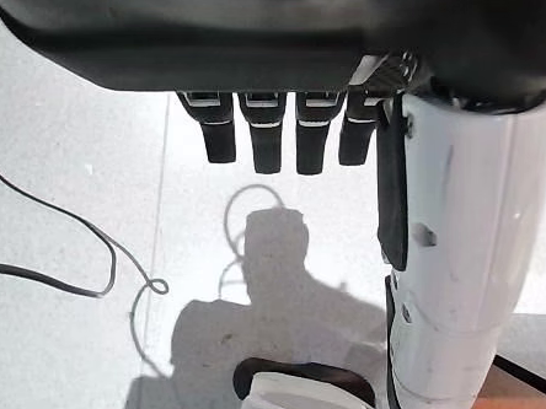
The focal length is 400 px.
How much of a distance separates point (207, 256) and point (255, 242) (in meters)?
0.069

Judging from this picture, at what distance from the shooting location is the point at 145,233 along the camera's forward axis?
0.572m

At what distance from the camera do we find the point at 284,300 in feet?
1.794

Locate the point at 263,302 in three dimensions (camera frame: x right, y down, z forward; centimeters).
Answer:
(-1.2, 13.4, 54.6)

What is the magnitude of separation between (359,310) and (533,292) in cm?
24.8

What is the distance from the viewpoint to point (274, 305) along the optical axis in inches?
21.44

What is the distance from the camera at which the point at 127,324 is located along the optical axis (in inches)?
21.25

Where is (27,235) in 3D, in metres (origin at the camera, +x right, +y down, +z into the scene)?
(-0.340, 0.043, 0.573)

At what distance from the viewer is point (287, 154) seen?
604 mm

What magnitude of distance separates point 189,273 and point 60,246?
7.20 inches

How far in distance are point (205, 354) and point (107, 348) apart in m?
0.127

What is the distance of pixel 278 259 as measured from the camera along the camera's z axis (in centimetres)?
56.1

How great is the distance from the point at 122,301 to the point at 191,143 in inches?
9.60

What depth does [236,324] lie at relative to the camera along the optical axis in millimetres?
539

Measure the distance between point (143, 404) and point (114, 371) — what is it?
5.5 centimetres

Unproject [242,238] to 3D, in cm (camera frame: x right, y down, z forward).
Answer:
(-4.2, 4.9, 56.9)

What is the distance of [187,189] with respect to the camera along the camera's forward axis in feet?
1.932

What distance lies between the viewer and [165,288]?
55.2 centimetres
